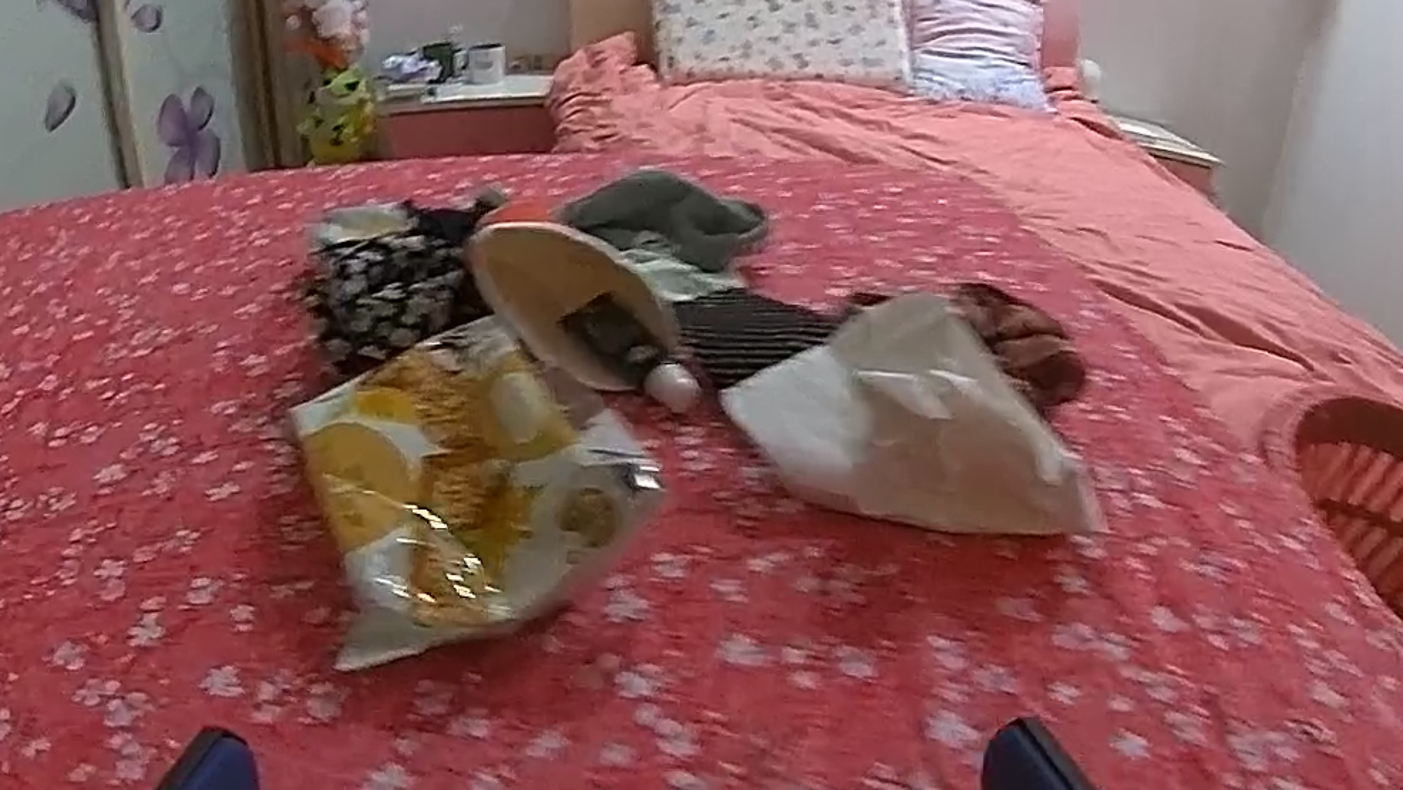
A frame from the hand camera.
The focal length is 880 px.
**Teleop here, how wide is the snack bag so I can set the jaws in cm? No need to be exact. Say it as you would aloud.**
Eight centimetres

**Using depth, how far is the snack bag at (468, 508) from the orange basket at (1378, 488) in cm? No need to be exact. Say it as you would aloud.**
Fifty-three centimetres

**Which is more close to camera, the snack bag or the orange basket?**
The snack bag

